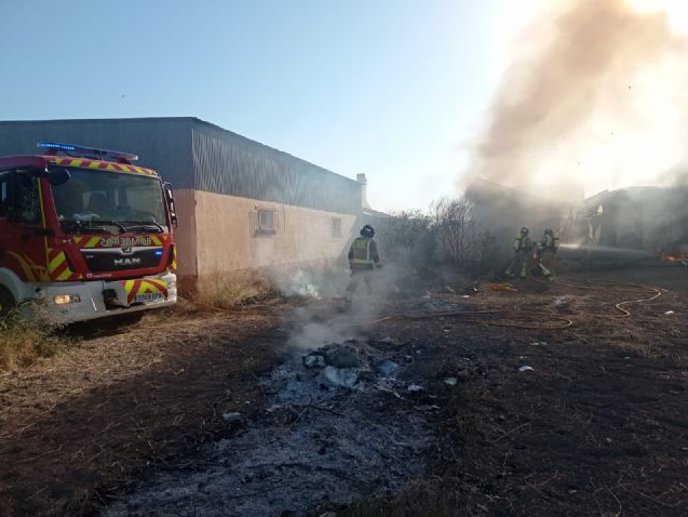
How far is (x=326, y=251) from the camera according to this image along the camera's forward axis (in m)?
16.7

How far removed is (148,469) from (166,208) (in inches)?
201

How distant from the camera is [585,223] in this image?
1772 cm

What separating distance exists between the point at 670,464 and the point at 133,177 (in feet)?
22.8

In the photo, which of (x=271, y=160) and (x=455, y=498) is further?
(x=271, y=160)

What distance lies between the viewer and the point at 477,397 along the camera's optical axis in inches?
153

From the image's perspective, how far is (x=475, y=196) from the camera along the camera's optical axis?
17492 mm

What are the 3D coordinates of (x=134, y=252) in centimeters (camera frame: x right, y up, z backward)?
(-302, 9, -633)

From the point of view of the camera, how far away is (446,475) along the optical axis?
8.78ft

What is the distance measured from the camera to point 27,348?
496 centimetres

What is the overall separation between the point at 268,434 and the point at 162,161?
785cm

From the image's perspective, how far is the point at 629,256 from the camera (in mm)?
14919

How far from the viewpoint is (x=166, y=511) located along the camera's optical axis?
2.32 m

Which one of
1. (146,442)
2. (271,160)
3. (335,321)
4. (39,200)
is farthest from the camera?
(271,160)

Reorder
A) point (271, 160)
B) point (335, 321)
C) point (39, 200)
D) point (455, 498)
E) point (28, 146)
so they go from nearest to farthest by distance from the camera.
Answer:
1. point (455, 498)
2. point (39, 200)
3. point (335, 321)
4. point (28, 146)
5. point (271, 160)

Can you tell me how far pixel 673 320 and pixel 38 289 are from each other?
31.0 feet

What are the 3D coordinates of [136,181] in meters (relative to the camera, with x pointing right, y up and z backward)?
(-3.14, 1.17, -6.65)

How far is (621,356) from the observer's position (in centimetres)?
525

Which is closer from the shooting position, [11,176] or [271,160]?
[11,176]

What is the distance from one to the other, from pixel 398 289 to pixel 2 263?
8023 millimetres

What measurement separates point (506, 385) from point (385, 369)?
1.21 m

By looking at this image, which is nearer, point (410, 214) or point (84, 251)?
point (84, 251)

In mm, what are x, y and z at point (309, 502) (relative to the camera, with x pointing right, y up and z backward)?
(-190, -1339, -2416)
